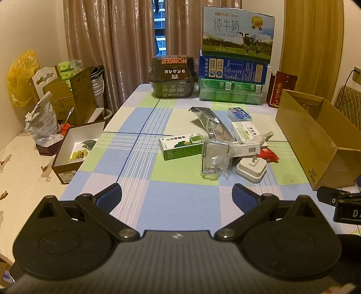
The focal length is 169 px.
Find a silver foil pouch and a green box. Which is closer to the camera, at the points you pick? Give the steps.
Silver foil pouch: at (210, 122), depth ≈ 44.7 cm
Green box: at (181, 147), depth ≈ 40.0 cm
Comparison: 40.0 < 44.7
Closer to the camera: green box
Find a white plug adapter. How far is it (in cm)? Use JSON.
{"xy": [252, 168], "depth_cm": 33.7}
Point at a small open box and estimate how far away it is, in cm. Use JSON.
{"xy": [74, 151], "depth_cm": 82.1}
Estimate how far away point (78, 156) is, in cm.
79.2
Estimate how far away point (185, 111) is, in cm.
60.3
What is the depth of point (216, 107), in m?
0.630
